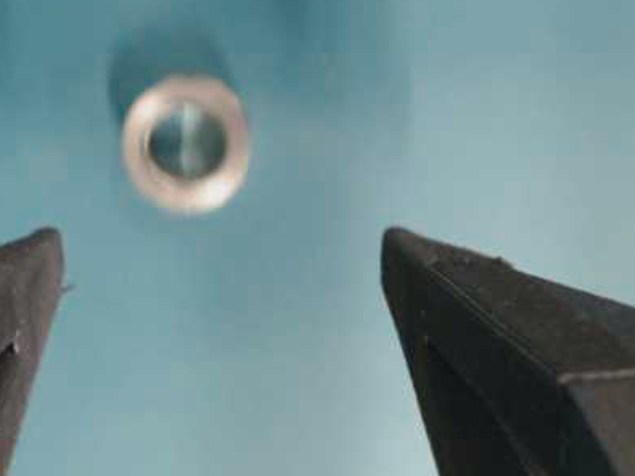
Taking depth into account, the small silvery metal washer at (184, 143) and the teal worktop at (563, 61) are 6.8 cm apart.
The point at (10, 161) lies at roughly 17.6 cm from the camera.
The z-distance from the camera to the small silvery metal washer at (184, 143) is 17.6 cm.
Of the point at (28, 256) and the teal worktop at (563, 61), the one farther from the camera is the teal worktop at (563, 61).
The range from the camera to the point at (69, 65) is 17.2 cm.
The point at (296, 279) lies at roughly 18.4 cm from the camera.
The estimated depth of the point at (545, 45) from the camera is 17.9 cm.
